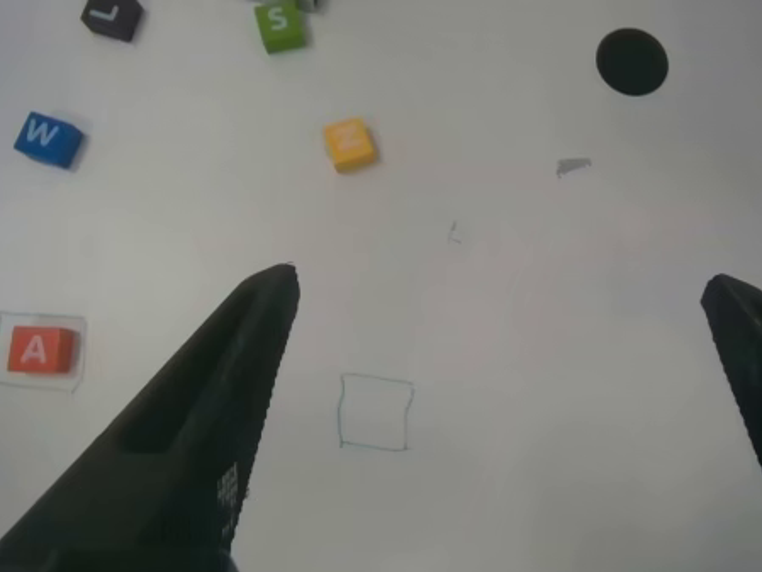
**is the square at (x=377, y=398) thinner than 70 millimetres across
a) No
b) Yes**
b

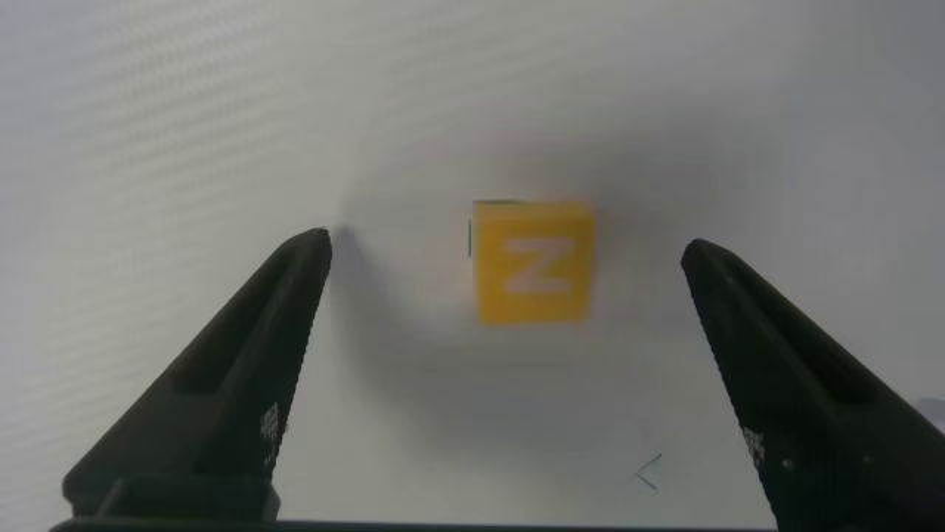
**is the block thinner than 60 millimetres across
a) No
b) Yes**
b

